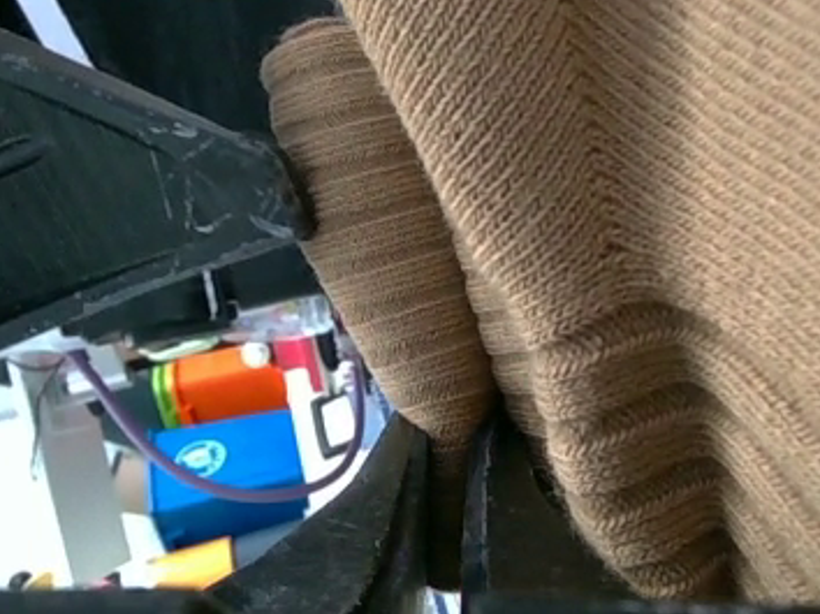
(1) How far is the tan-brown ribbed sock near 383,258 displaced sideways from the gripper fingers in centimetres? A rough figure will do. Answer in JSON. Use signs: + is left.
Solution: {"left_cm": 1}
